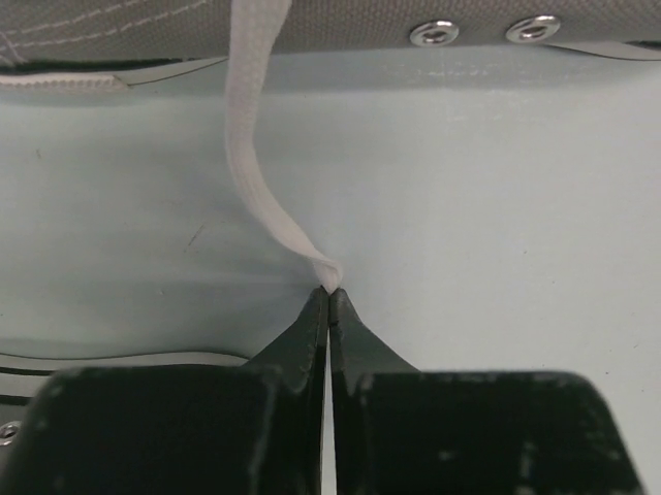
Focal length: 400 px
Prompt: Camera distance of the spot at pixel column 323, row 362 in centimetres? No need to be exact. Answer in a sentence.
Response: The distance from the camera to the spot at pixel column 323, row 362 is 8 centimetres.

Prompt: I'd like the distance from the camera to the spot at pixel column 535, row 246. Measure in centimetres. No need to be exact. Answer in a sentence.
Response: In camera coordinates, the spot at pixel column 535, row 246 has a depth of 15 centimetres.

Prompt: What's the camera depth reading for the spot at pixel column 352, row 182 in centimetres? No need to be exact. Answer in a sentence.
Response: From the lens, the spot at pixel column 352, row 182 is about 14 centimetres away.

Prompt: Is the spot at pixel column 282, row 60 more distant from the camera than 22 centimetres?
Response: No.

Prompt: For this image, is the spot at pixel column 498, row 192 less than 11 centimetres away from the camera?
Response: No.

